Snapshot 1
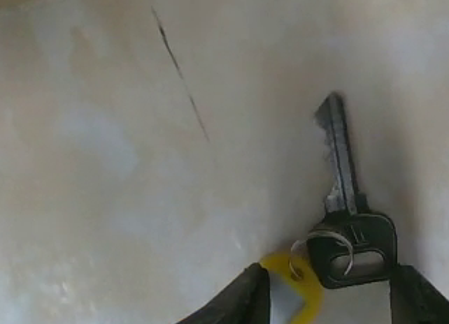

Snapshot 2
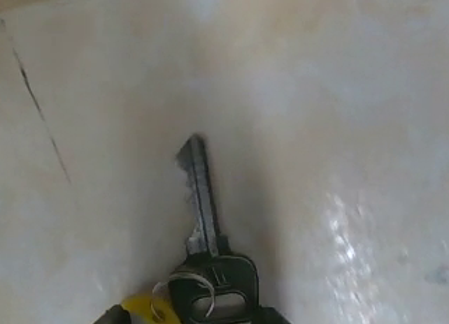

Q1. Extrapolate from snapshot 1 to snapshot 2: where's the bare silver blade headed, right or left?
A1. left

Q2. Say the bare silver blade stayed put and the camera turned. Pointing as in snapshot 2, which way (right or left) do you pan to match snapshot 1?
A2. left

